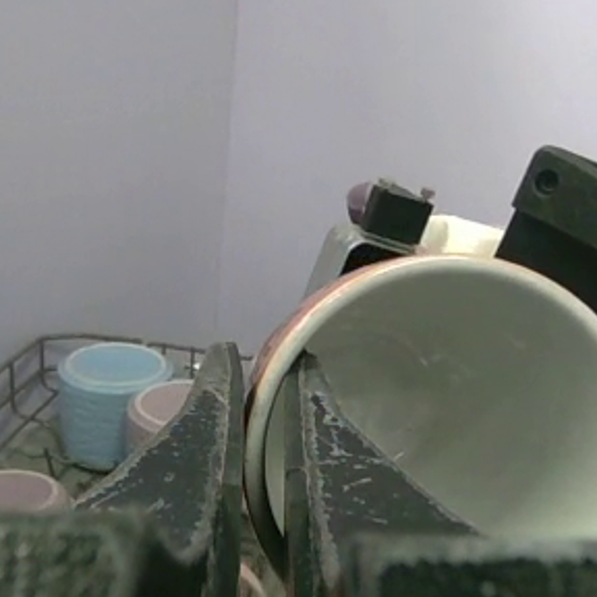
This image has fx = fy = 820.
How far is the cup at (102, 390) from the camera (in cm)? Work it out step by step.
Real size ≈ 11.3 cm
Endpoints: (66, 454), (129, 345)
Size in the image = √((129 − 66)² + (454 − 345)²) = 126 px
Distance from the camera = focal length × real size ÷ size in the image = 820 × 11.3 ÷ 126 = 73.5 cm
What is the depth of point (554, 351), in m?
0.147
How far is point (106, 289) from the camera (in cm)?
83.0
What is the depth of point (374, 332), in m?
0.172
